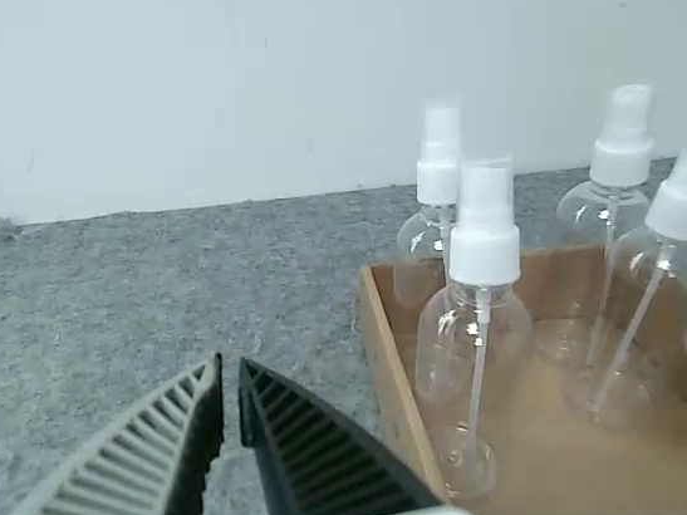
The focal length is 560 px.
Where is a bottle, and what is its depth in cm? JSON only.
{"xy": [474, 337], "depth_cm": 21.7}
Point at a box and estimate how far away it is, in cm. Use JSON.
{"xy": [588, 495], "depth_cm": 27.1}
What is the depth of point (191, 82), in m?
0.48
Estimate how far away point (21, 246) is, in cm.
49.2
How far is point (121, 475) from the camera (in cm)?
8.8
